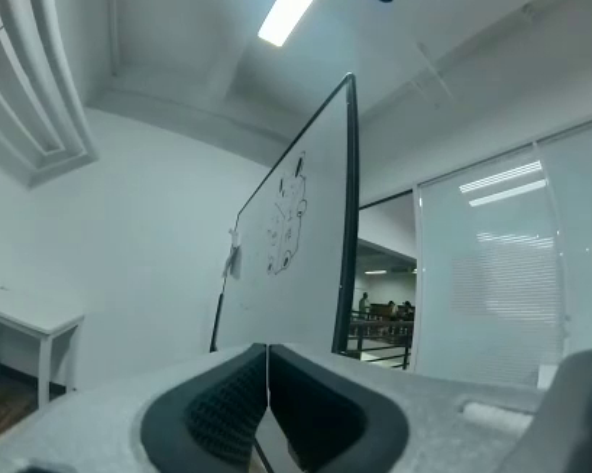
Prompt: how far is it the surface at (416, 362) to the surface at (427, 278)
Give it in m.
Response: approx. 0.7 meters

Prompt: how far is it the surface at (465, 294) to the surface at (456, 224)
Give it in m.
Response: approx. 0.6 meters

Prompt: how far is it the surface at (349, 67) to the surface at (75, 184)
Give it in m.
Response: approx. 2.9 meters

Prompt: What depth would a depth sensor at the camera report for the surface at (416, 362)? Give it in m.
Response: approx. 1.6 meters

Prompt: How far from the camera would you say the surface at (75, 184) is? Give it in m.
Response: approx. 1.3 meters

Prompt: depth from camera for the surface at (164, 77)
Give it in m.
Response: approx. 1.9 meters

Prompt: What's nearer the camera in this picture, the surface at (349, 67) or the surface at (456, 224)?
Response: the surface at (456, 224)

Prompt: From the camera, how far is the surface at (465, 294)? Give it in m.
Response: approx. 1.5 meters

